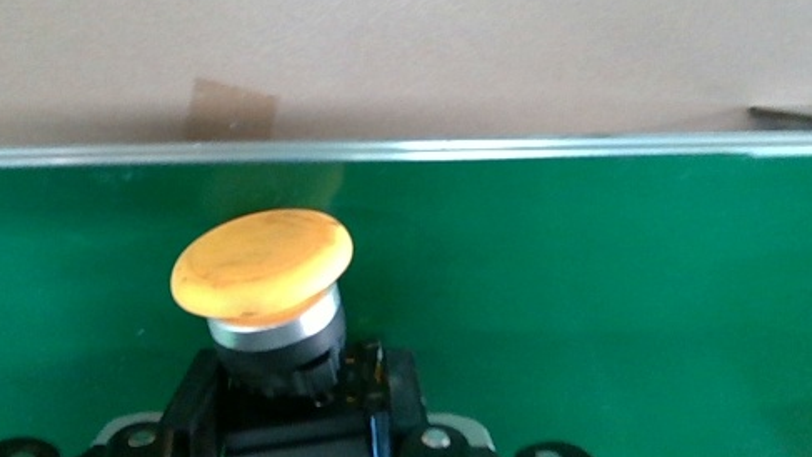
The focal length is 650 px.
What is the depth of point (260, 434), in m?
0.13
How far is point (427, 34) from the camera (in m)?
0.22
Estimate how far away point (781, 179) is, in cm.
16.3
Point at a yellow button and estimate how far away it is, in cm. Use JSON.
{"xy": [259, 267], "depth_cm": 13.2}
